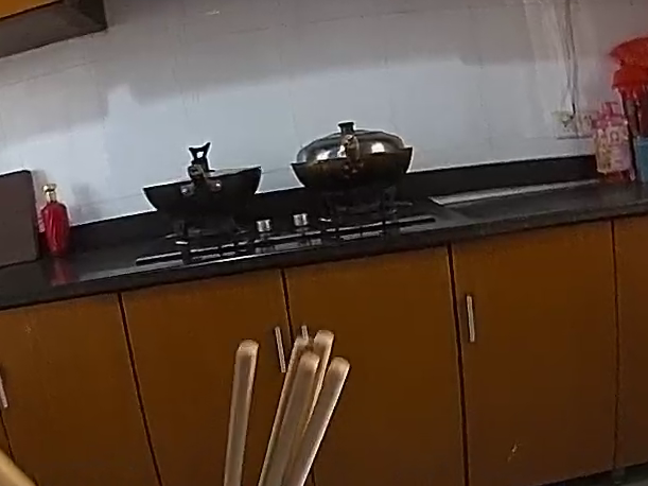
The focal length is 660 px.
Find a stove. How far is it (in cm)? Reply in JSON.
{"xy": [330, 221], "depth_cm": 161.2}
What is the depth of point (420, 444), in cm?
155.8
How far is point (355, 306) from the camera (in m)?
1.481
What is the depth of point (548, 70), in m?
1.876
